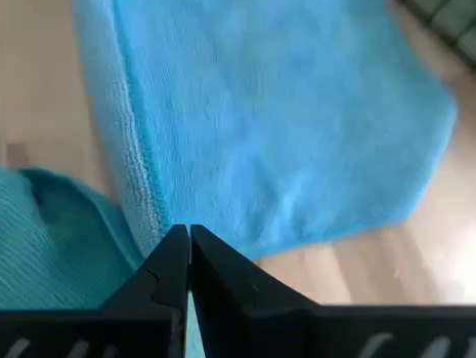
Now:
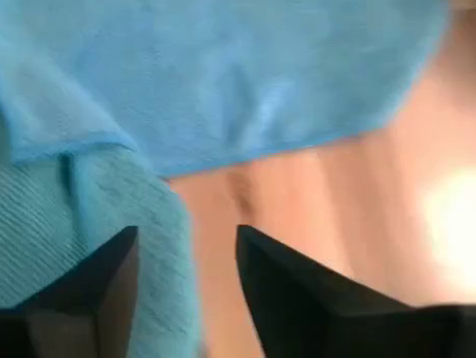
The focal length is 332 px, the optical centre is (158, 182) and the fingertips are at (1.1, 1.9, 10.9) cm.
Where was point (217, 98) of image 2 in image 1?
[239, 192]
